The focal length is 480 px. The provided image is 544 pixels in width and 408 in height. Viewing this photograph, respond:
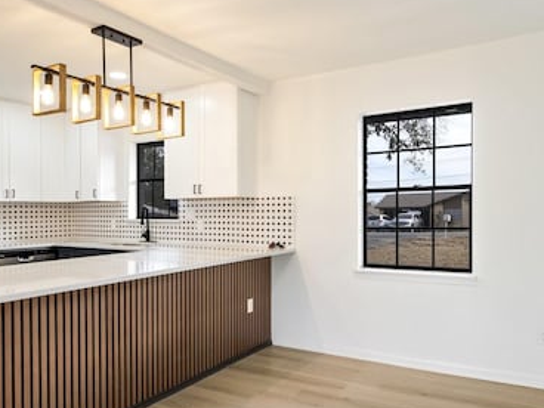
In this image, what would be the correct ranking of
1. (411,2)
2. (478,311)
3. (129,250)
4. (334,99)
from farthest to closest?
1. (129,250)
2. (334,99)
3. (478,311)
4. (411,2)

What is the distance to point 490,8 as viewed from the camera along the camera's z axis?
2868mm

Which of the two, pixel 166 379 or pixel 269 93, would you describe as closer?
pixel 166 379

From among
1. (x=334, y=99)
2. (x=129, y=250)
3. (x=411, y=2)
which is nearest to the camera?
(x=411, y=2)

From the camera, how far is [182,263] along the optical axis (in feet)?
10.7

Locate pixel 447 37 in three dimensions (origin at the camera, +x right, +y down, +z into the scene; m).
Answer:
(1.22, -1.16, 3.35)

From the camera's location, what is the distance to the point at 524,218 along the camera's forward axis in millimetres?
3304

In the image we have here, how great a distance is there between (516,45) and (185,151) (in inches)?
113

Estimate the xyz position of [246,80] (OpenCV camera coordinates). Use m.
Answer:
(-0.22, -1.06, 4.18)

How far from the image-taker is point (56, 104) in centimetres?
264

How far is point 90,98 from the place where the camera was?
9.41 ft

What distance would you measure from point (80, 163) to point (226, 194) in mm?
2140

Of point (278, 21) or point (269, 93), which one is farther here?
point (269, 93)

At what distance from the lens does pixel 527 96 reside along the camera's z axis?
3.30 meters

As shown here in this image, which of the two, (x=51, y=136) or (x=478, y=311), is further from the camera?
(x=51, y=136)

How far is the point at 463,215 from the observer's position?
11.9 feet

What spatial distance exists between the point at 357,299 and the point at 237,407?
1448 millimetres

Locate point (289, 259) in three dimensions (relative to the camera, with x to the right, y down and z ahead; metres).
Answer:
(0.16, 0.51, 4.37)

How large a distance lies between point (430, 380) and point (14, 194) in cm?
445

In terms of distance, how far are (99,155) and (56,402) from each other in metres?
3.42

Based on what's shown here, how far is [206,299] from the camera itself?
3619mm

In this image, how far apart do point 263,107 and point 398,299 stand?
6.90 feet

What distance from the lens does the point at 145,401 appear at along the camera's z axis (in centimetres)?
302
